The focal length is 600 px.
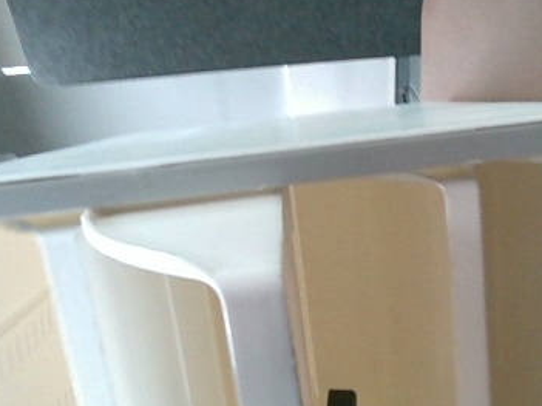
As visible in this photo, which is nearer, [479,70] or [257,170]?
[257,170]

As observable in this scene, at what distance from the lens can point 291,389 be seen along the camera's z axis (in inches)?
4.89

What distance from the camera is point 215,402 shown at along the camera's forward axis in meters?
0.285

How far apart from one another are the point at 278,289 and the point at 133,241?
5.5cm

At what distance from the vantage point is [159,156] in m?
0.207

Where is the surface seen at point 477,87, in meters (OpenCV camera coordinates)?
(0.157, -0.088, 0.440)

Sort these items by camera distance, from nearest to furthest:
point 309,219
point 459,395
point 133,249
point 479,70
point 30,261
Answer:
1. point 133,249
2. point 459,395
3. point 309,219
4. point 30,261
5. point 479,70

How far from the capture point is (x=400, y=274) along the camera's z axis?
27.6 centimetres

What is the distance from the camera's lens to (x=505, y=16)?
0.375 m

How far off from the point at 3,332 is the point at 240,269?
19.8 cm

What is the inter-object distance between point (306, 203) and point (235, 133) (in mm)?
50

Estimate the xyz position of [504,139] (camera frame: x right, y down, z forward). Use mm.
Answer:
(74, -20, 183)

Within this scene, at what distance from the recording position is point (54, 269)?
0.664 feet

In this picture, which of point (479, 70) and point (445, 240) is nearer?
point (445, 240)

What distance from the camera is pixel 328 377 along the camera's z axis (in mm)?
325

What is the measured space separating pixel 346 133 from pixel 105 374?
0.384 feet

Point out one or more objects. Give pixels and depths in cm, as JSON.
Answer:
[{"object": "drawer", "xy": [260, 352], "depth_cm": 12.4}]

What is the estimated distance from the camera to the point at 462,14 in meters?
0.464
